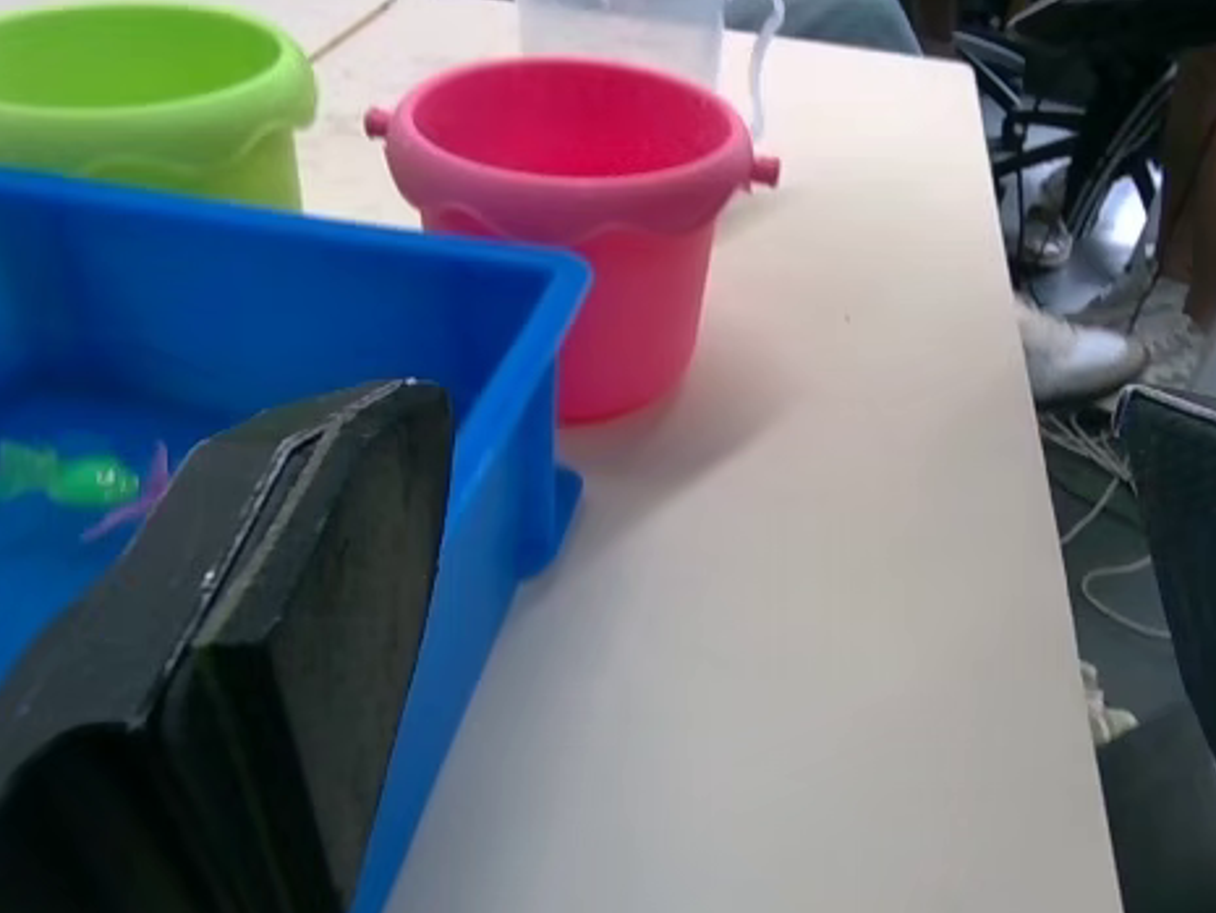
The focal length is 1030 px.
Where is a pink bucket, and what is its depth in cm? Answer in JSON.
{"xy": [618, 194], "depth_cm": 28.1}
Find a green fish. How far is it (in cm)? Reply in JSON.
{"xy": [95, 482], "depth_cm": 28.0}
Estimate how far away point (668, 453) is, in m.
0.335
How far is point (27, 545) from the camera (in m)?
0.266
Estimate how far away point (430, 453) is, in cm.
9.2
